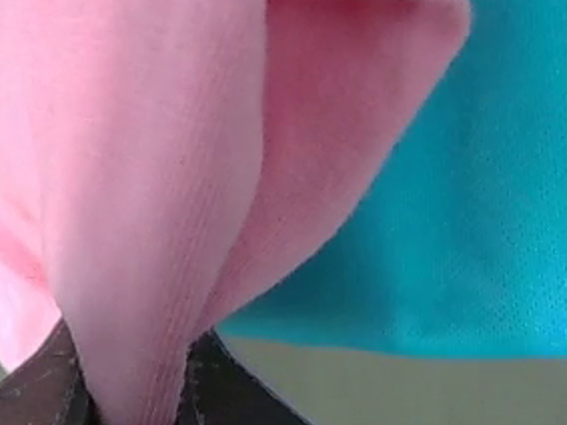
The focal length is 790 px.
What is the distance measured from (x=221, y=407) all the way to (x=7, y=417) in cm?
2.4

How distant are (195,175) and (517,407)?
0.841 ft

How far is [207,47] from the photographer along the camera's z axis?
11.9 centimetres

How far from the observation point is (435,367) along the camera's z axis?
1.101ft

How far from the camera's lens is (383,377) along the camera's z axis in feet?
1.130

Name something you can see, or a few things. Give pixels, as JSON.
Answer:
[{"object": "pink cloth", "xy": [101, 111]}, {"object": "teal shirt", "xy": [539, 71]}]

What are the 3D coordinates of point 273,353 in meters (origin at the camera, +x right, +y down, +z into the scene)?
(-0.005, 0.062, 0.350)

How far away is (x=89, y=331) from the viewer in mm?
115

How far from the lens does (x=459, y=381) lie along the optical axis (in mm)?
337

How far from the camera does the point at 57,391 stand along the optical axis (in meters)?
0.091

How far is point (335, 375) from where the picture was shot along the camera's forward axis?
349 mm

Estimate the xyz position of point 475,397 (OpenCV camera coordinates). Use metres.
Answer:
(0.078, 0.076, 0.340)

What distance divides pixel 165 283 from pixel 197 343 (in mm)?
12

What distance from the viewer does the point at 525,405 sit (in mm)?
336

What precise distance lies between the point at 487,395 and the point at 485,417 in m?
0.012
